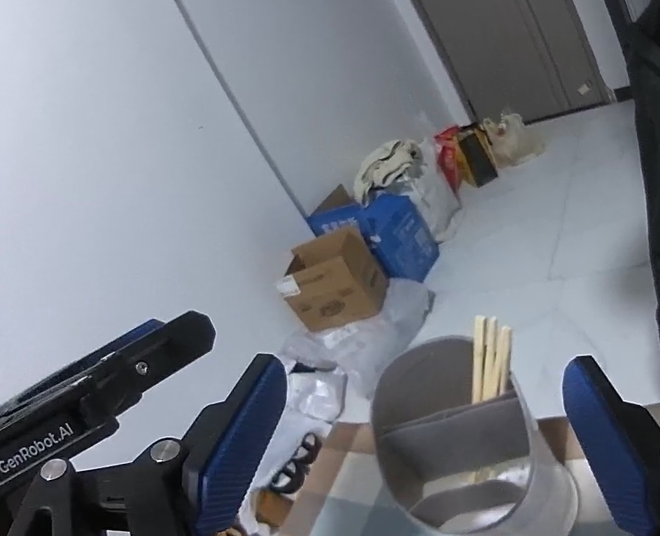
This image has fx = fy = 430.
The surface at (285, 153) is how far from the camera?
4.9 feet
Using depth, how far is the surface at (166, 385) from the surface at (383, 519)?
2.8 feet
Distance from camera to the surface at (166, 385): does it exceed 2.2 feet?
Yes
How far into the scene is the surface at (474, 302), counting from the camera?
4.1 feet
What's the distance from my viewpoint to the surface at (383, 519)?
1.3 feet
